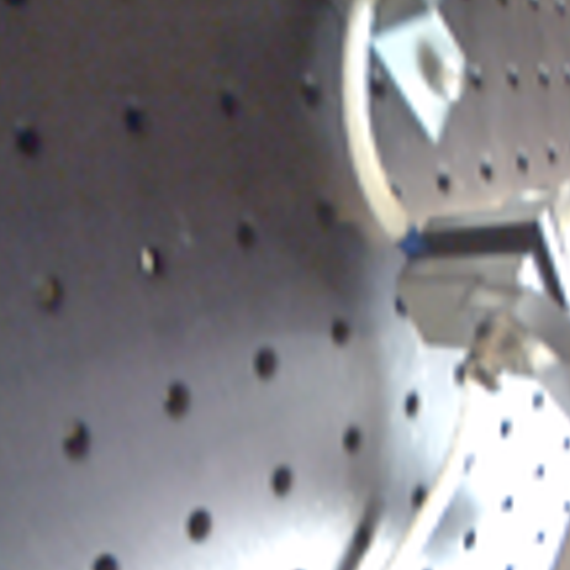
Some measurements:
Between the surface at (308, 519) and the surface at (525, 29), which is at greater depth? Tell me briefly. The farther one is the surface at (525, 29).
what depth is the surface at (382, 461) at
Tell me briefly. That's 15.9 cm.
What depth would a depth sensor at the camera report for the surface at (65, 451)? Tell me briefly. Around 11.2 cm.
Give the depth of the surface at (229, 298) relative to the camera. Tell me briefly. It's roughly 13.0 cm from the lens.
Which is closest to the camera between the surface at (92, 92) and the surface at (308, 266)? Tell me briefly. Pretty sure it's the surface at (92, 92).
